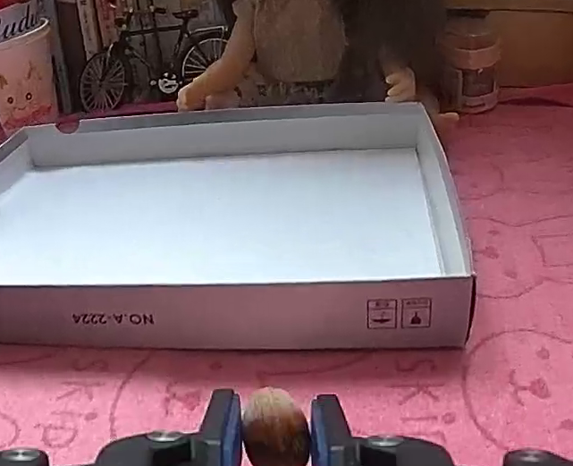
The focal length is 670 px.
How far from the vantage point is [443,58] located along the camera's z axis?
0.502m

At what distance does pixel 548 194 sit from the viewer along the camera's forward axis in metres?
0.395

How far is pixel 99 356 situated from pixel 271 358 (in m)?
0.077

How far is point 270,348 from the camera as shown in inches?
11.08

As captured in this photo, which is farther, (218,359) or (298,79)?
(298,79)

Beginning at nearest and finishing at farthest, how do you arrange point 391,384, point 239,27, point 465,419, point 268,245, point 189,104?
1. point 465,419
2. point 391,384
3. point 268,245
4. point 189,104
5. point 239,27

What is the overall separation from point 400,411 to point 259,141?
271 mm

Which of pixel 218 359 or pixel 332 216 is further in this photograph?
pixel 332 216

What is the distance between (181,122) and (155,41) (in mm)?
175

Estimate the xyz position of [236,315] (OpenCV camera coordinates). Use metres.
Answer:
(-0.021, 0.034, 0.274)

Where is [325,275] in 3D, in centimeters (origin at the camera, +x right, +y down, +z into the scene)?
(2.0, 2.1, 33.3)

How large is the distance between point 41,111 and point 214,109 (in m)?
0.184

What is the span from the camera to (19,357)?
0.943 ft

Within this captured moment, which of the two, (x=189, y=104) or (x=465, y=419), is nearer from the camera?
(x=465, y=419)

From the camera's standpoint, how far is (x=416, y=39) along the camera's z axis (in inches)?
18.87

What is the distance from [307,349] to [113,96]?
1.352 feet

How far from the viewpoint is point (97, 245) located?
0.376m

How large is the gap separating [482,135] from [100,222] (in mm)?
287

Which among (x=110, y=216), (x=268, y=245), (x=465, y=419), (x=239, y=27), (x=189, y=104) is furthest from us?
(x=239, y=27)

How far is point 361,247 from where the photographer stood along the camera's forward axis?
0.354 m

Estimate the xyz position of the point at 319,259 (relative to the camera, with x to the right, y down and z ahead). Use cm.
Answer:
(1.7, 1.4, 34.5)

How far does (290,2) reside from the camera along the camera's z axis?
0.495m

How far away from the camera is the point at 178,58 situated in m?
0.607
